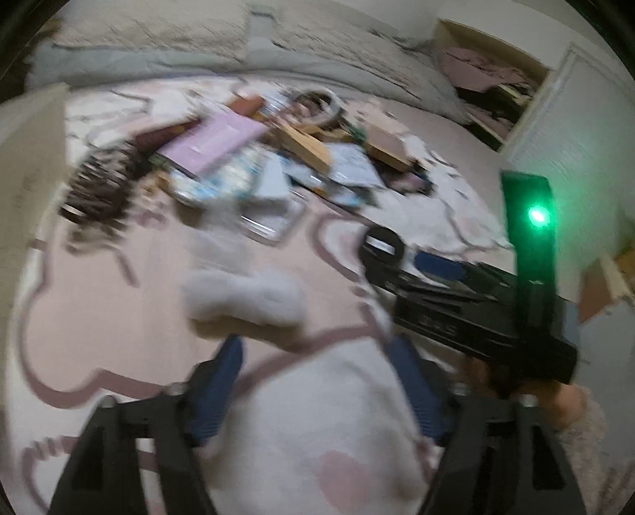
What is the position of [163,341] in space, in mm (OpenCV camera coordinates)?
(-93, 50, 128)

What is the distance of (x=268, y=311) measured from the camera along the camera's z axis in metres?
0.15

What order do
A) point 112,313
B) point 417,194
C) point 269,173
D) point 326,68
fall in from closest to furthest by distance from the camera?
point 112,313 → point 269,173 → point 417,194 → point 326,68

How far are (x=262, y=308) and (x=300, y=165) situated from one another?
19.1 centimetres

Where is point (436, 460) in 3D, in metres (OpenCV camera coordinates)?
(0.083, 0.138, 0.121)

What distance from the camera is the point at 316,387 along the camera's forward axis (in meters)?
0.14

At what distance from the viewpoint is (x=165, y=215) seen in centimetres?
19.2

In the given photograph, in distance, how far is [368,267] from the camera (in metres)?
0.21

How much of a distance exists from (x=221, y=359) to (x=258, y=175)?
7.27 inches

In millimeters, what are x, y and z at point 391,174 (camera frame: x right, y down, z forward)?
(101, -116, 332)

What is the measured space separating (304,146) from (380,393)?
25.3cm

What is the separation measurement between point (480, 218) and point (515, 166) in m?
0.95

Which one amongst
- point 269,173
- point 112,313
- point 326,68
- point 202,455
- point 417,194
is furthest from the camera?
point 326,68

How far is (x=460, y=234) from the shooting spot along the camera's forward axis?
0.32m

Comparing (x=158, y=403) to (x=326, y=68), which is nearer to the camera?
(x=158, y=403)

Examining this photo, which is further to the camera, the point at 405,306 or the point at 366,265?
the point at 366,265

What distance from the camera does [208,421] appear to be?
0.07 m

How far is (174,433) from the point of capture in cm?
5.2

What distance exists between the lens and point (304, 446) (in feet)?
0.37

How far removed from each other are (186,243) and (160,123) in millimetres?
258

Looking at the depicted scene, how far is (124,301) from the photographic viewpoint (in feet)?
0.44

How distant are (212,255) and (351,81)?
3.025 ft

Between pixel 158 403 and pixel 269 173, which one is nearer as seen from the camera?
pixel 158 403
